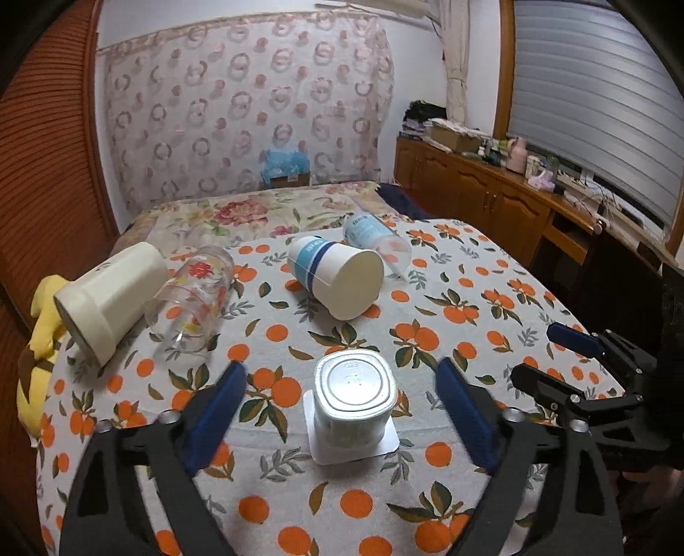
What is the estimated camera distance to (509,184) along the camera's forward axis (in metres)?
1.13

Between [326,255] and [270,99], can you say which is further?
[270,99]

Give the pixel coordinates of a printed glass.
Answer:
[193,291]

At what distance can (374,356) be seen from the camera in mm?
153

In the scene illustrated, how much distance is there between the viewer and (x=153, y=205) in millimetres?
1654

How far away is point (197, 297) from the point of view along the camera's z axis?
0.20 metres

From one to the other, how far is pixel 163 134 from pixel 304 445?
7.202 feet

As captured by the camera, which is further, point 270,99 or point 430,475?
point 270,99

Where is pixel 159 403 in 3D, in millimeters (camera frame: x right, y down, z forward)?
(-155, 96, 169)

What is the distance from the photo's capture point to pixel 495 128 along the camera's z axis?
1423mm

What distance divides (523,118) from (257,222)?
190.4cm

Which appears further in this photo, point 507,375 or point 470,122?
point 470,122

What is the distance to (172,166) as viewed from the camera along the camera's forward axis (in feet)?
5.10

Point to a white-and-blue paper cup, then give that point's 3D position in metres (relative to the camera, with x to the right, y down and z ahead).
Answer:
(338, 273), at (-0.002, -0.014, 0.219)

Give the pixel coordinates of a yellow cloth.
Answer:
(38,361)

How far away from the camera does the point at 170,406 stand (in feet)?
0.55

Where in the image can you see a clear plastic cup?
(376,244)

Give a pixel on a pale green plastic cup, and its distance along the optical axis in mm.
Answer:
(353, 402), 130 mm

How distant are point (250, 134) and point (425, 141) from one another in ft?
4.43

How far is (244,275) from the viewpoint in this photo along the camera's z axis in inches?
12.11

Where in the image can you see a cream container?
(106, 295)

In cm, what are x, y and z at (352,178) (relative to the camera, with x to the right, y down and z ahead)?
(8.7, -95.1, 208.9)

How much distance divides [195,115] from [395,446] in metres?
2.17
